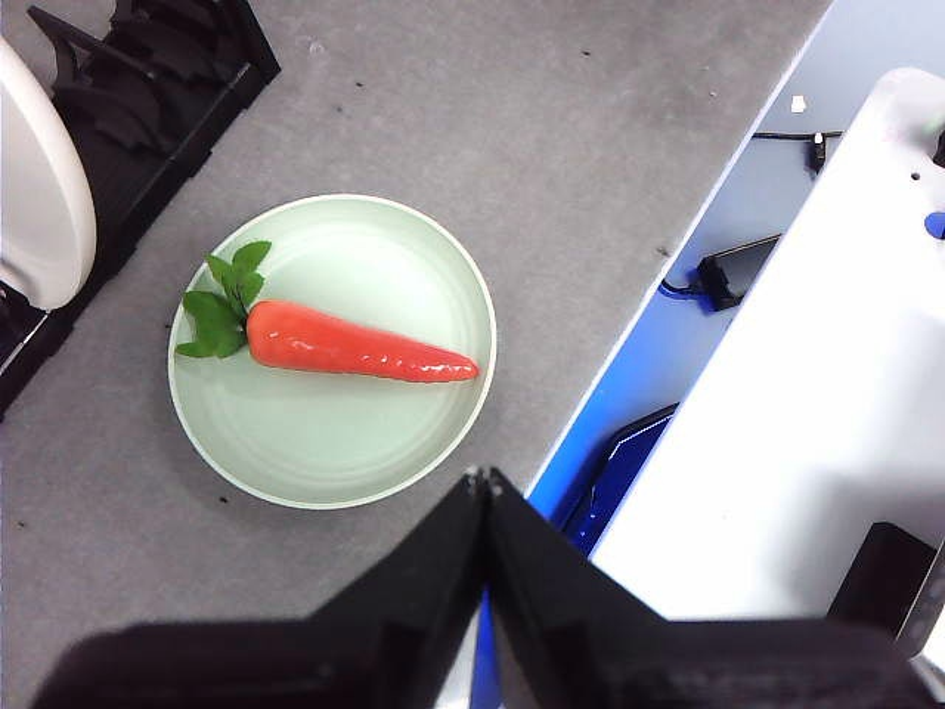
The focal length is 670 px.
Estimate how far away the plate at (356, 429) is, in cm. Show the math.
True size ≈ 19.6 cm
Edge pixels: (250, 493), (418, 212)
Size in pixels = √((418 - 250)² + (493 - 212)²) = 327 px
Distance = focal length · true size / size in pixels = 670 · 19.6 / 327 = 40.2 cm
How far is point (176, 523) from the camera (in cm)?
40.5
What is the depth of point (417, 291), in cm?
42.8
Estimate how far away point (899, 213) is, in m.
0.43
